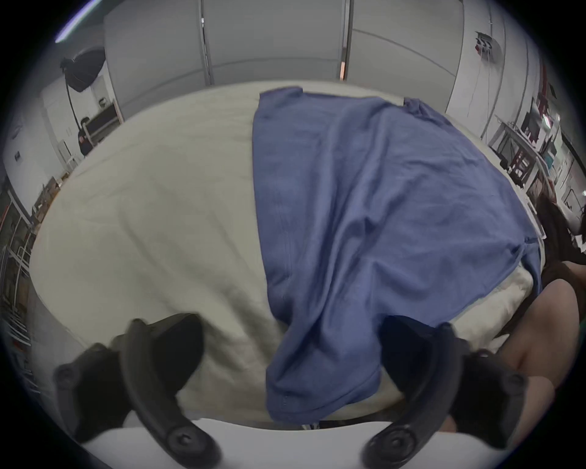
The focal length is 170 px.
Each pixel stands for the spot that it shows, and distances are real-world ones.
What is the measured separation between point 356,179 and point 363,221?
4.8cm

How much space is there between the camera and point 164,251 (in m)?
0.10

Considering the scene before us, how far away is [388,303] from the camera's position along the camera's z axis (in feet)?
0.32

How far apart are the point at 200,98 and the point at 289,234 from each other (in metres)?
0.56

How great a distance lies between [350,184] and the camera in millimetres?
145

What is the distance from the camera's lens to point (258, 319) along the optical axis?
0.09 metres

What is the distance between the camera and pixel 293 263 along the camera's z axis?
0.339ft

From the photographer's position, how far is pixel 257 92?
335 mm

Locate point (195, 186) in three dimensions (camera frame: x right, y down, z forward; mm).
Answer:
(-89, -44, 138)

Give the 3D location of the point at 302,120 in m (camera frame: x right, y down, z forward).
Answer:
(0.013, -0.166, 0.216)

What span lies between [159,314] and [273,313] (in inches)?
2.92

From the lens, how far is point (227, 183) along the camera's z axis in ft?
0.46

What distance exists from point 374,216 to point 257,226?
0.09 m

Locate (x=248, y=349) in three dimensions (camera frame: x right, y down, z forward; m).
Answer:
(-0.024, 0.061, 0.078)

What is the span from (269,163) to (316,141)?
68 millimetres

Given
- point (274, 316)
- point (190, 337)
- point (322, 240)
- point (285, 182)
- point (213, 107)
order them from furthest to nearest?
point (213, 107), point (285, 182), point (322, 240), point (274, 316), point (190, 337)

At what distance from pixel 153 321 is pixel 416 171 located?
0.934 ft

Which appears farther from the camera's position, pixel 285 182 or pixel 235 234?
pixel 285 182

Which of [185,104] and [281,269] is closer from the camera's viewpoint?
[281,269]

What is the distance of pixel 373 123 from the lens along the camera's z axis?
23.3 cm

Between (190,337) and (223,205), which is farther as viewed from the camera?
(223,205)

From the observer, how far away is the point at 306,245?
0.11 meters

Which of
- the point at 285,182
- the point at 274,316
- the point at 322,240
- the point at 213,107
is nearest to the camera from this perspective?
the point at 274,316
